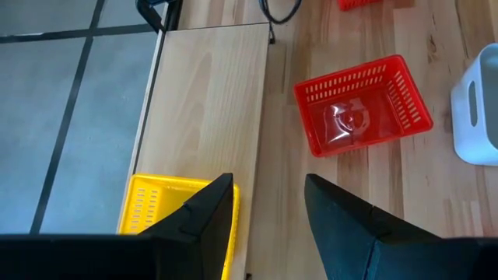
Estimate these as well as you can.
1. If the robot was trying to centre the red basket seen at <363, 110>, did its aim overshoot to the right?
no
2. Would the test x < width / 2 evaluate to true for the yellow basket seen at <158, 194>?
yes
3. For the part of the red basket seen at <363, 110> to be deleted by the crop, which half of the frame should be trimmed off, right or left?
right
